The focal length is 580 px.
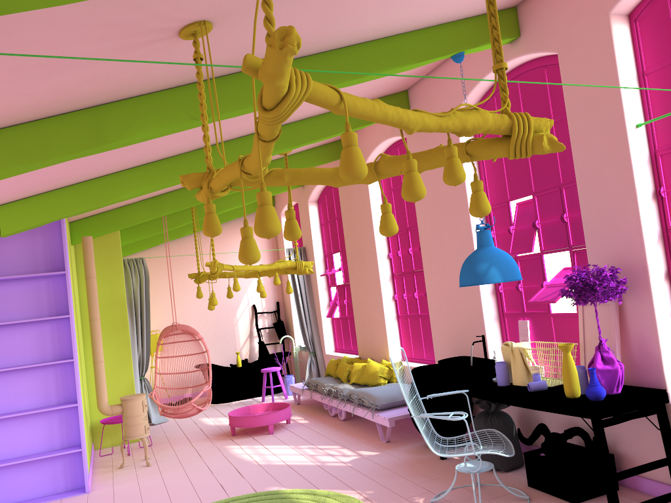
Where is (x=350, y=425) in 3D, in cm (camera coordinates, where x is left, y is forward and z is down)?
(-21, 775, 223)

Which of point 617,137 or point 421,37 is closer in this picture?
point 617,137

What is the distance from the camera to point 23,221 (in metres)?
5.40

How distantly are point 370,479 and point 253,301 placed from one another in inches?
292

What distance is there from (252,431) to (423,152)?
6211 mm

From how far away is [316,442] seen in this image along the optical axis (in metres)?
7.07

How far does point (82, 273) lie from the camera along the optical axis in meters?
8.29

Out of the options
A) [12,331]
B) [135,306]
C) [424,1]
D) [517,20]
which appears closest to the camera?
[424,1]

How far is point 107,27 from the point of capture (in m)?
2.86

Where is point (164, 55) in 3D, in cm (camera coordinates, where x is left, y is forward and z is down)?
(101, 344, -120)

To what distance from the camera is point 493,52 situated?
8.88 ft

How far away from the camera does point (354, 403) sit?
7372 millimetres

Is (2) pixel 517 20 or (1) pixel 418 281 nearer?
(2) pixel 517 20

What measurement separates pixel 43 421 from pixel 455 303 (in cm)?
464

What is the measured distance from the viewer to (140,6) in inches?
109

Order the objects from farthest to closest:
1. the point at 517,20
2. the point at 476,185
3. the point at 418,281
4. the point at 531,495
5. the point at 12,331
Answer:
the point at 418,281 → the point at 12,331 → the point at 517,20 → the point at 531,495 → the point at 476,185

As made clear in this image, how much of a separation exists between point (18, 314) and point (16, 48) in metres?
4.28

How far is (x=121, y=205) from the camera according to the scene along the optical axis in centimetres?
762

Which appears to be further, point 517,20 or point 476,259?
point 517,20

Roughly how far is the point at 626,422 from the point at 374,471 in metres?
2.36

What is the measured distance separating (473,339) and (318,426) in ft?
9.07

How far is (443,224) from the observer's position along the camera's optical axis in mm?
6605

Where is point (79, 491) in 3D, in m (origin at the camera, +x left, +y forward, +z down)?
(2.71, 6.16, 2.47)
